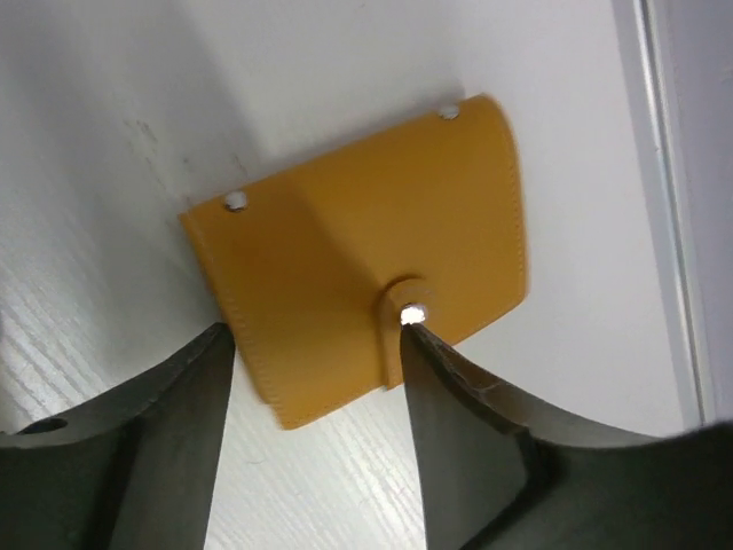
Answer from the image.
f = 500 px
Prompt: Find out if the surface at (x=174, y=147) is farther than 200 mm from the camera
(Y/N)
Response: N

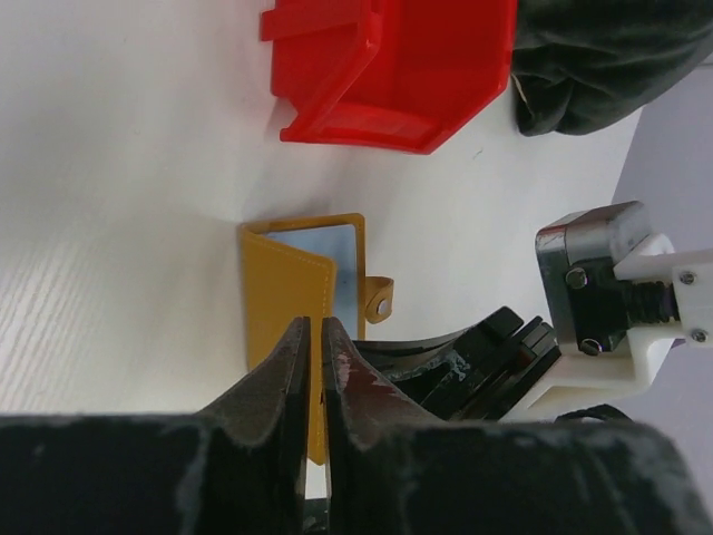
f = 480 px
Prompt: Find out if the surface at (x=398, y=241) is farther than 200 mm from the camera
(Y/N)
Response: Y

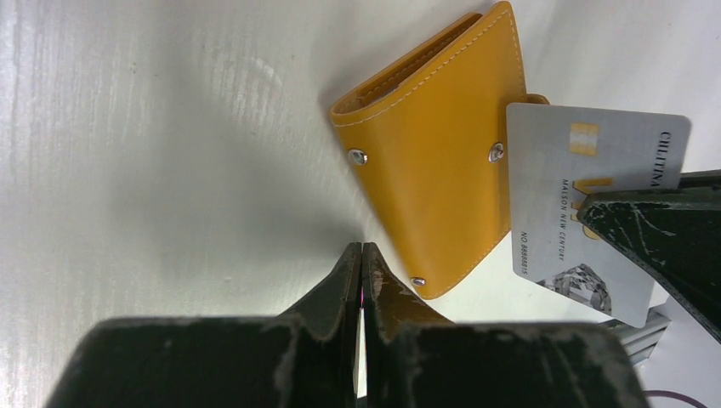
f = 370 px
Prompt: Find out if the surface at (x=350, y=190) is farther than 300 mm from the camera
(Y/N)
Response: N

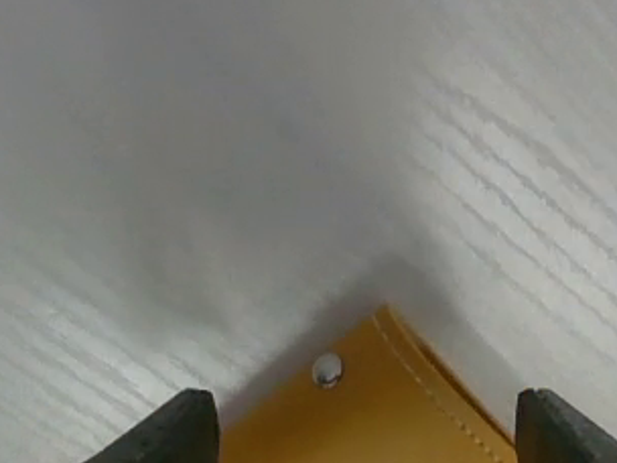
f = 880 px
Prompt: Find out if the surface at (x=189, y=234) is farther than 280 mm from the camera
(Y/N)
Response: N

